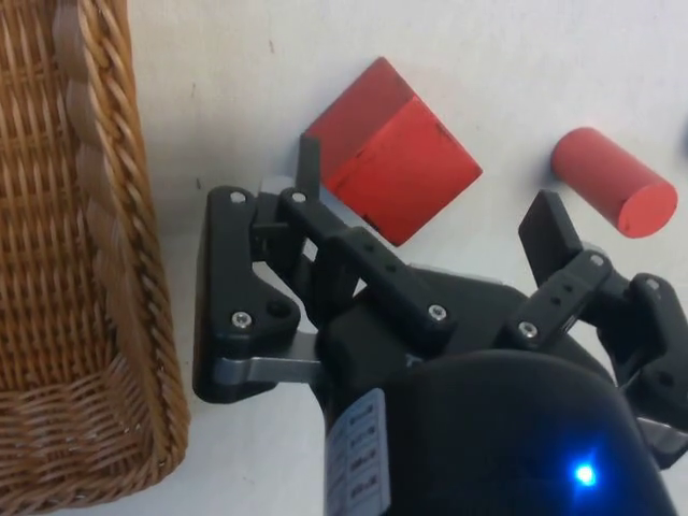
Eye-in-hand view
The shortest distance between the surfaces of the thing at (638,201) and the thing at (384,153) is 6.5 centimetres.
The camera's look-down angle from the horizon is 54 degrees.
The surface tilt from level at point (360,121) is 90 degrees.
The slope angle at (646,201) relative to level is 2 degrees.
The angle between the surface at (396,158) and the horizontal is 2 degrees.
